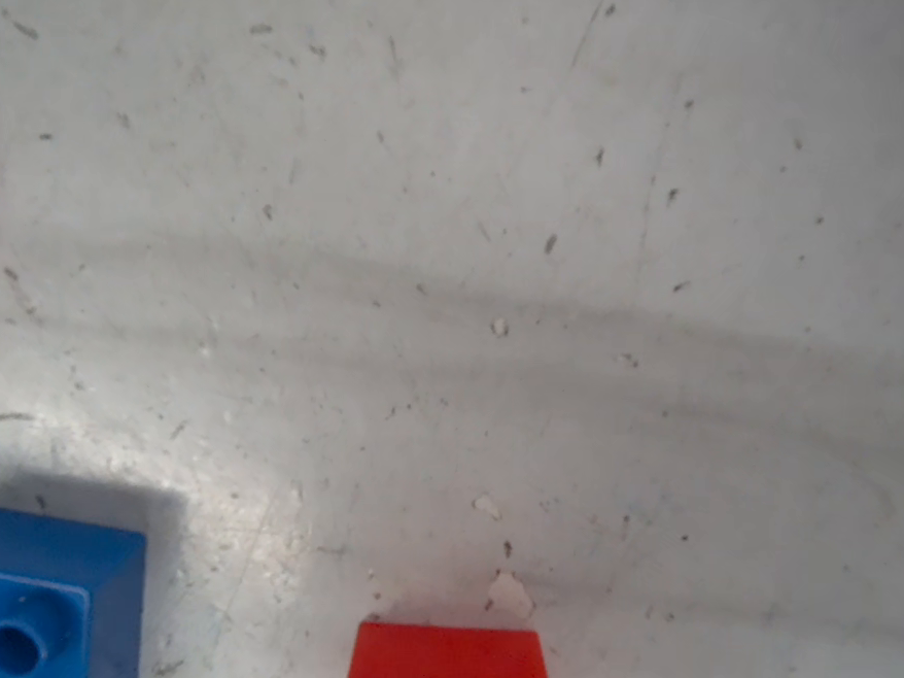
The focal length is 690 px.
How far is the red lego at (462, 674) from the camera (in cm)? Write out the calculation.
Real size ≈ 3.0 cm
Edges: (349, 674), (547, 674)
Size in pixels = 547 - 349 = 198 px
Depth = focal length * real size / size in pixels = 690 * 3.0 / 198 = 10.5 cm
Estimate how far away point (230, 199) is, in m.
0.103
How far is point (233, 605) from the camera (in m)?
0.118
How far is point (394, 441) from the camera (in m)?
0.112
